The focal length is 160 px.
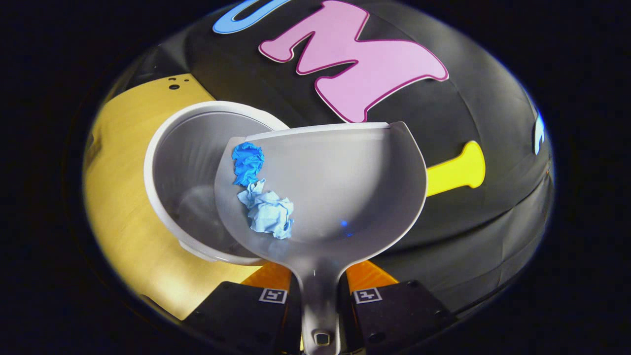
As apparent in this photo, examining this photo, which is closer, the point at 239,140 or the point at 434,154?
the point at 239,140

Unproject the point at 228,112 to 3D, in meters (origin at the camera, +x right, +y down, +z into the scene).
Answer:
(-0.121, -0.108, 0.174)

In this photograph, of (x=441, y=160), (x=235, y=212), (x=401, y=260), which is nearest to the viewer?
(x=235, y=212)

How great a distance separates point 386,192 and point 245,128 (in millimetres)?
217

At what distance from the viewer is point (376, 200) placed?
139 millimetres

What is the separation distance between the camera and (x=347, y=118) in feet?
1.04

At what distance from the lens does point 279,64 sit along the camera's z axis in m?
0.26

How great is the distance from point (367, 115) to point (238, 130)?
256mm

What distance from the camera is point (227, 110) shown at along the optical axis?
0.550ft

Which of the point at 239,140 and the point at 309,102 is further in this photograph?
the point at 309,102

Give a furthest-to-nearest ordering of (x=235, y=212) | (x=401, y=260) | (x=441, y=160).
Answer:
1. (x=401, y=260)
2. (x=441, y=160)
3. (x=235, y=212)

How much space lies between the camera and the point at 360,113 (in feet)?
0.99

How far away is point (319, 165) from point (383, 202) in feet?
0.24

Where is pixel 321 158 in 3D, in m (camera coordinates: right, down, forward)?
(0.005, -0.026, 0.157)

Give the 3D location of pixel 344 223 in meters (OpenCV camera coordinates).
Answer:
(0.026, 0.044, 0.138)

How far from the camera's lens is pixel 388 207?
131mm

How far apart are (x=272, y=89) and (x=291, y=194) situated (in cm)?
33.9

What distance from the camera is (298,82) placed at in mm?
292

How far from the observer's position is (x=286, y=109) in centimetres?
35.9

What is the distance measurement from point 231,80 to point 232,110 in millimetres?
320

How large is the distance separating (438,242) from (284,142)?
2.001 ft

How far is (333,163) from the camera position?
155 mm

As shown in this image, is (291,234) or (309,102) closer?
(291,234)
